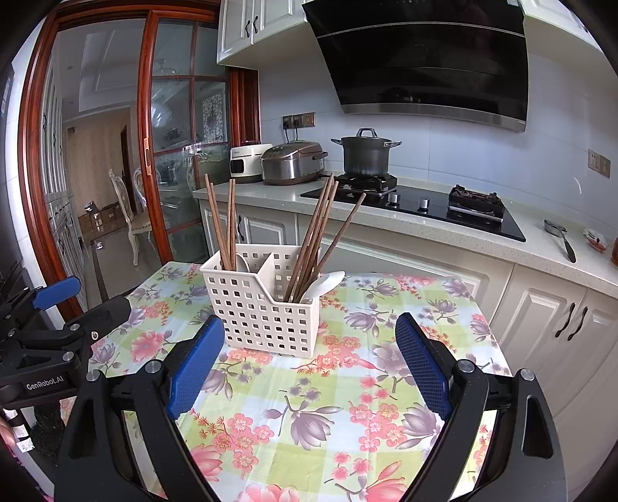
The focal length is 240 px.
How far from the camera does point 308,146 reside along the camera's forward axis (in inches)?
43.81

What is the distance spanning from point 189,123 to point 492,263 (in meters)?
1.711

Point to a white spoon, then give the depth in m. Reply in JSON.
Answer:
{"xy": [325, 284], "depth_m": 0.287}

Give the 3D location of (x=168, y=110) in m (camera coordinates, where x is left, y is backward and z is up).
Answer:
(0.872, -1.075, 0.890)

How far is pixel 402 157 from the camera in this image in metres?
1.077

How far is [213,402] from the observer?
257mm

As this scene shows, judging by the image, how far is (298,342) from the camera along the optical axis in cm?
31.8

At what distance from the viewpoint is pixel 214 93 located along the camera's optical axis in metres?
1.288

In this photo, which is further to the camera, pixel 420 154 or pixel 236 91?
pixel 236 91

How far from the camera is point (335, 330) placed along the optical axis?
390mm

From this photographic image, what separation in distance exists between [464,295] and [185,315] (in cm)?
59.6

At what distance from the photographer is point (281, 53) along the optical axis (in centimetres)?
104.0

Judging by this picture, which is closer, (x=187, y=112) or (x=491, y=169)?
(x=491, y=169)

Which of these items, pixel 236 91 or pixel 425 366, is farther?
pixel 236 91

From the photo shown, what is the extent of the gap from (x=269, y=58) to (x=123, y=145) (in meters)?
4.741

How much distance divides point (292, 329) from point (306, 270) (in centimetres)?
8.4

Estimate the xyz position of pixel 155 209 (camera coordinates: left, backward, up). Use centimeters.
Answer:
(91.6, -118.0, 26.8)

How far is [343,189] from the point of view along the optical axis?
0.945 m

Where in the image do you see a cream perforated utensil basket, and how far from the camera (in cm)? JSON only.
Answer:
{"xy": [263, 309], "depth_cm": 30.0}
